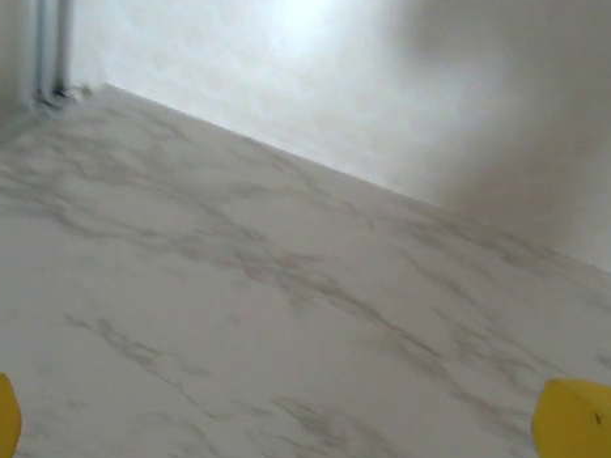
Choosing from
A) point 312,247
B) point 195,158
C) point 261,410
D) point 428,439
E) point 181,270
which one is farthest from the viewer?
point 195,158

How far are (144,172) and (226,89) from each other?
0.498ft

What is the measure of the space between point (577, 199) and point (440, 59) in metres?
0.21

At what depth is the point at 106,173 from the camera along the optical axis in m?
0.44

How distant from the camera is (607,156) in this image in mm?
536

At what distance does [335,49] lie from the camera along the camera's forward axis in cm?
52.0

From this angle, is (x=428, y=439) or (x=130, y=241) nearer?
(x=428, y=439)

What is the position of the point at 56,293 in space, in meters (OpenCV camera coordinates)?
(-0.161, 0.042, 0.320)

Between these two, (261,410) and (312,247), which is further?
(312,247)

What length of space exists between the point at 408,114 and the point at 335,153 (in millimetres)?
89

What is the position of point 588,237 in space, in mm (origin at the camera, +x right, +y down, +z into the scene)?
(313, 10, 587)

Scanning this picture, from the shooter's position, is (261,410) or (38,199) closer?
(261,410)

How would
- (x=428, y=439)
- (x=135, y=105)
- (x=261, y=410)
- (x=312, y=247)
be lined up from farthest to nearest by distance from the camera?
(x=135, y=105), (x=312, y=247), (x=428, y=439), (x=261, y=410)

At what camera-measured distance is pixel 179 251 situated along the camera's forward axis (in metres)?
0.39

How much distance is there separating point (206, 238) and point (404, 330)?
17.5cm

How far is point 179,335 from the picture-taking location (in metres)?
0.33

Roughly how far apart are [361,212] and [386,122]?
102 millimetres

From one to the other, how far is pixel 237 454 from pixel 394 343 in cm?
15.9

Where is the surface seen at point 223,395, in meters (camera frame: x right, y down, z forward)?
(-0.050, 0.100, 0.302)

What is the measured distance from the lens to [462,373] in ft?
1.28

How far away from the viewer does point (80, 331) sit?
303 mm

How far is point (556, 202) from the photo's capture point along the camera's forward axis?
57.1 centimetres

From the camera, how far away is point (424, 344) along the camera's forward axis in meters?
0.40
